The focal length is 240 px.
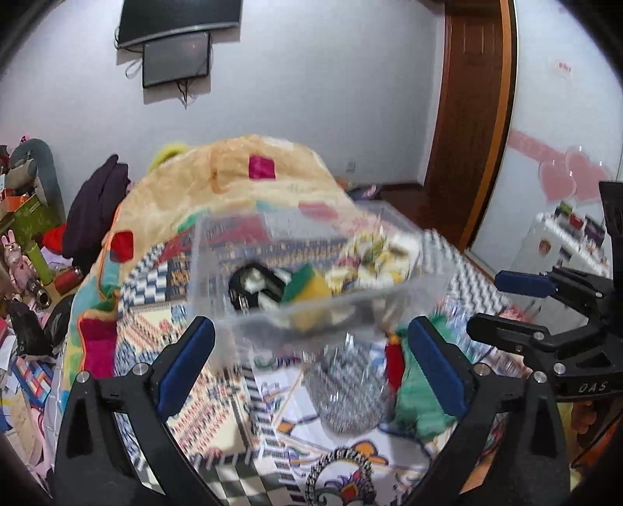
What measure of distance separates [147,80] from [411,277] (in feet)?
4.919

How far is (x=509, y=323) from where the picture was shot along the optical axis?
9.6 cm

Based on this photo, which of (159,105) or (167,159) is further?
(167,159)

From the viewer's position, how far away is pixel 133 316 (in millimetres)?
209

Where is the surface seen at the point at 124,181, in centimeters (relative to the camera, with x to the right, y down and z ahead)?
(-66.4, -24.7, 62.9)

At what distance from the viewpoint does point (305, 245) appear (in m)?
0.355

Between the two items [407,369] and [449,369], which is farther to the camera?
[407,369]

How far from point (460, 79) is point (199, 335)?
2.363 meters

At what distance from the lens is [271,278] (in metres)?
0.235

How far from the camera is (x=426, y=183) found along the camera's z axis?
2.133 metres

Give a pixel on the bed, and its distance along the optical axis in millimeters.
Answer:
(241, 183), 642 millimeters

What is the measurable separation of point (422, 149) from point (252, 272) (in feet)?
7.745

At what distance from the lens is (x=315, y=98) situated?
1379 mm

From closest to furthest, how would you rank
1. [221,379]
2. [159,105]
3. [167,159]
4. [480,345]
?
[221,379]
[480,345]
[159,105]
[167,159]

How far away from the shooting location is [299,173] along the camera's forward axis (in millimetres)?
754

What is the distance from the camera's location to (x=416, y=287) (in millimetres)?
201

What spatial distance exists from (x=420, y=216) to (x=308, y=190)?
142.2cm

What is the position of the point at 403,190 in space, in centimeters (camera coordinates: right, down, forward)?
(90.0, -60.0, 219.0)
